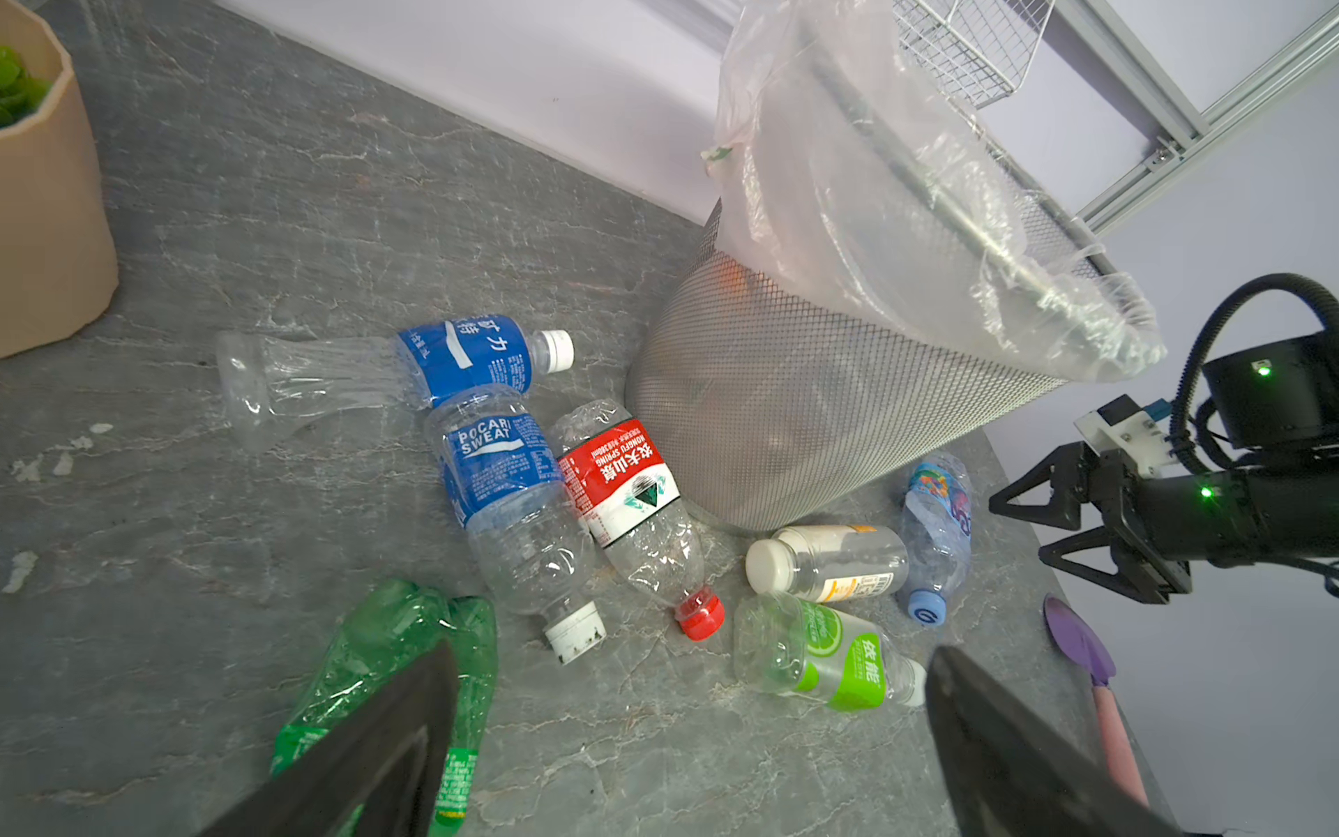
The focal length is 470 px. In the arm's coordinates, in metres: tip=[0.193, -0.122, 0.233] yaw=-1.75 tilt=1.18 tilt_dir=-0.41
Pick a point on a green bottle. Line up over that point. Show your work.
Green bottle: at (811, 652)
Spot straight below the gripper: (472, 754)
Offset right in the image ~ 0.199 m
Offset up in the image ~ 0.056 m
Image right, in the arm's axes = (cos(yaw), sin(yaw)) = (cos(-1.75), sin(-1.75)) = (-0.178, -0.984)
Image up, in the arm's axes = (-sin(yaw), cos(yaw)) = (0.984, -0.178)
Move = offset right * image right + offset up * image up = 0.199 * (-0.178, -0.984) + 0.056 * (0.984, -0.178) = (0.020, -0.206) m
Target = tip + move = (0.193, -0.122) + (0.020, -0.206) = (0.213, -0.328) m
Distance to move = sqrt(0.020**2 + (-0.206)**2) = 0.207 m
Lined up to begin with (within 0.02 m)? 0.207 >= 0.02, so no
